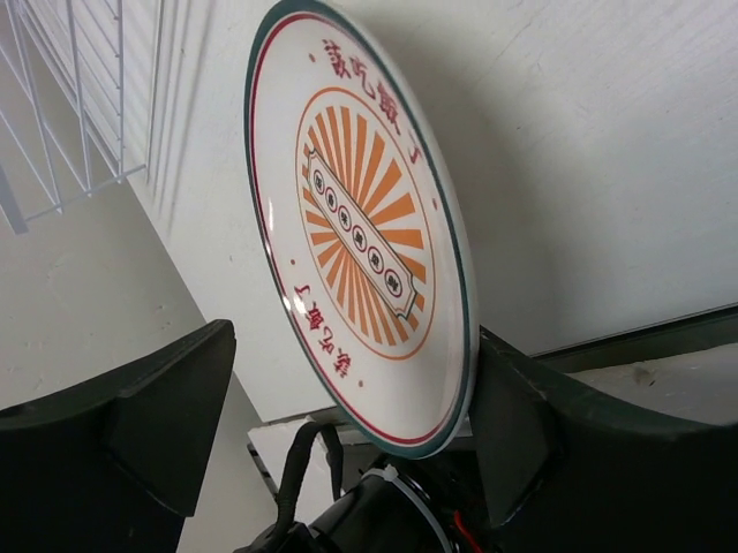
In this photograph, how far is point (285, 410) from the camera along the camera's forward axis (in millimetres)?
395

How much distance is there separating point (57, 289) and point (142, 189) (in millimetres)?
152

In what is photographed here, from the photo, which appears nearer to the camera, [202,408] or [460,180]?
[202,408]

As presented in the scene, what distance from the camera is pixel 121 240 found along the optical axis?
0.53m

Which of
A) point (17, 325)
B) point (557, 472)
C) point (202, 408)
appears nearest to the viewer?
point (557, 472)

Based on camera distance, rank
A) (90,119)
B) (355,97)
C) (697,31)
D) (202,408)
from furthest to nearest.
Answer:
(90,119)
(355,97)
(202,408)
(697,31)

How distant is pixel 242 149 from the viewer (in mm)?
263

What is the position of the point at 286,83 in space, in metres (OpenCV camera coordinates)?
(-0.029, -0.077, 0.175)

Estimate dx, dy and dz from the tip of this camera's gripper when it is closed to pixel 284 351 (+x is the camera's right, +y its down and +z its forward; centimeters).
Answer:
(-5.2, 3.7, 19.2)

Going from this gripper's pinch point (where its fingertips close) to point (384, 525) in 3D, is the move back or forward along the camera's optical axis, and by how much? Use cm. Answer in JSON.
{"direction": "forward", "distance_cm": 7.2}

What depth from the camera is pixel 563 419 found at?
0.235 ft

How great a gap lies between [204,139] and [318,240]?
0.14 meters

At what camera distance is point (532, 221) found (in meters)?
0.14

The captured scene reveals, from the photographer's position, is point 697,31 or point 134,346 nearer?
point 697,31

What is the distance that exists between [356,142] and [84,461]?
12.4 cm

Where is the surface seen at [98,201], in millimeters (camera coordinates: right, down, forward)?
(-311, -95, 533)

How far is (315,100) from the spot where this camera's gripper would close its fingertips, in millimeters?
86

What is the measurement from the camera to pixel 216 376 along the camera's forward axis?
0.14 metres

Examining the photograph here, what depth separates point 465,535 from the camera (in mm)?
233

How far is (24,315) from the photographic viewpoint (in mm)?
464

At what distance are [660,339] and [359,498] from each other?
0.17 meters

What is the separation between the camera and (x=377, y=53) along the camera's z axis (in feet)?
0.36

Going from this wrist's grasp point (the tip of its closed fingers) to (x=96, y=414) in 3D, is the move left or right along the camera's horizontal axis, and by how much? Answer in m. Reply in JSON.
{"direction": "left", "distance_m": 0.040}

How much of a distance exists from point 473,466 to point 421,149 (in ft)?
0.53

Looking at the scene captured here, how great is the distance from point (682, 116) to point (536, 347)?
8.5cm

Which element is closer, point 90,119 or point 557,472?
point 557,472

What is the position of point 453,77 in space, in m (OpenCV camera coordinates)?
(0.029, -0.064, 0.141)
